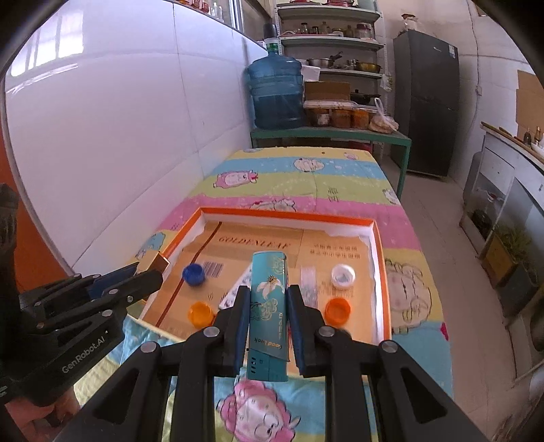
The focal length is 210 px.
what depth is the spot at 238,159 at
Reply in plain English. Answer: 649 millimetres.
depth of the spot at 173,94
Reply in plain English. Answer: About 382 millimetres.
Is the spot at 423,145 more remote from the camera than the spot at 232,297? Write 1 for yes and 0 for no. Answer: 1
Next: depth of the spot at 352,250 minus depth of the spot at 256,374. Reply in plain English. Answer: That's about 195 millimetres.
